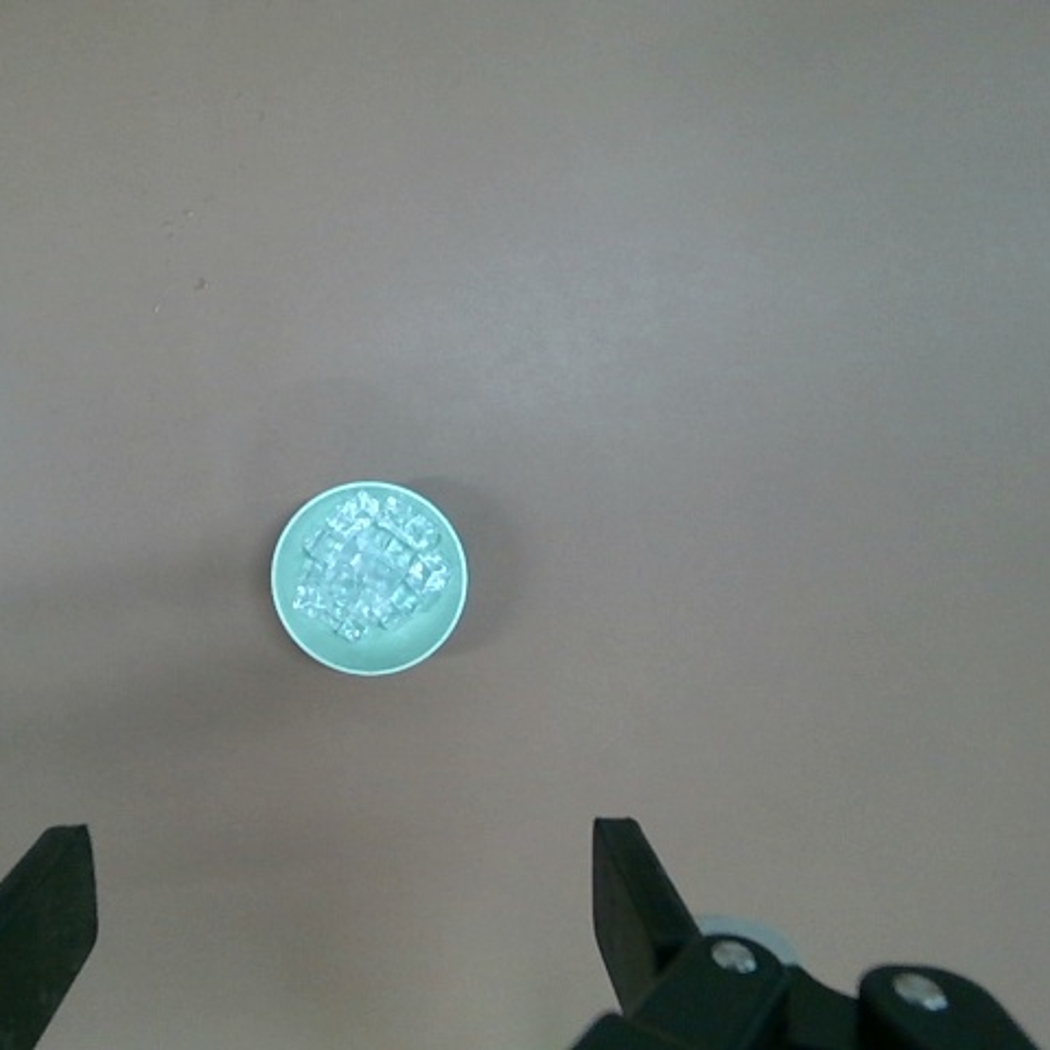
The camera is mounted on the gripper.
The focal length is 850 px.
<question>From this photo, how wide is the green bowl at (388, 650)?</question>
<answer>About 13.5 centimetres across.</answer>
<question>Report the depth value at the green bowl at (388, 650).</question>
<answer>Around 60.3 centimetres.</answer>
